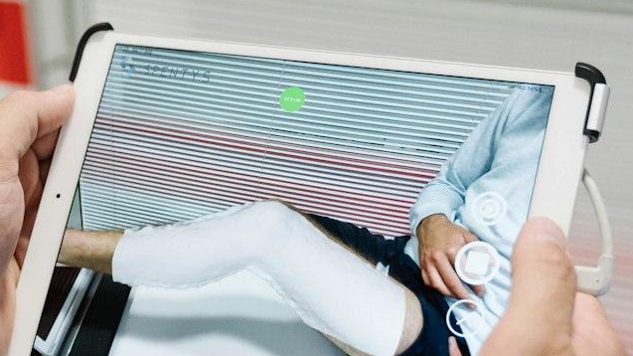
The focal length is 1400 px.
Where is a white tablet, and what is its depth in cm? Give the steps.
Pixel: (288, 230)
Edges: (21, 278), (579, 176)
Span in the image = √((579 - 21)² + (278 - 176)²) = 567 px
True span ≈ 28.8 cm
Depth = focal length × true span / span in the image = 1400 × 28.8 / 567 = 71.1 cm
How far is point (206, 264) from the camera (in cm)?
72.8
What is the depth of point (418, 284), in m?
0.673
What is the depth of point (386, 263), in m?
0.689
